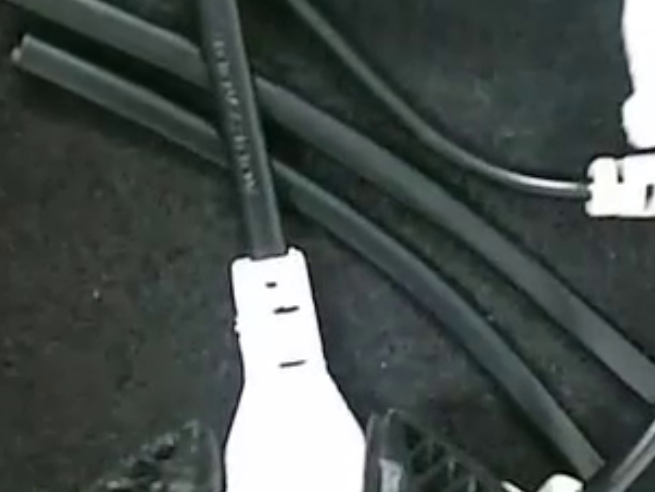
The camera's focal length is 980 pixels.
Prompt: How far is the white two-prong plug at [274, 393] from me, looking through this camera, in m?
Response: approximately 0.122 metres

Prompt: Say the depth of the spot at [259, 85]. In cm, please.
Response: approximately 12.4 centimetres

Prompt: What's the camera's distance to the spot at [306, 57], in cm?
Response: approximately 12.6 centimetres

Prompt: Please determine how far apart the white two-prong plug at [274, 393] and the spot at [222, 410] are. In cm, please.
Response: approximately 1.4 centimetres

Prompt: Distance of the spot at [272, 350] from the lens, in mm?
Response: approximately 122 millimetres

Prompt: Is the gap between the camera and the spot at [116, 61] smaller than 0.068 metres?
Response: no

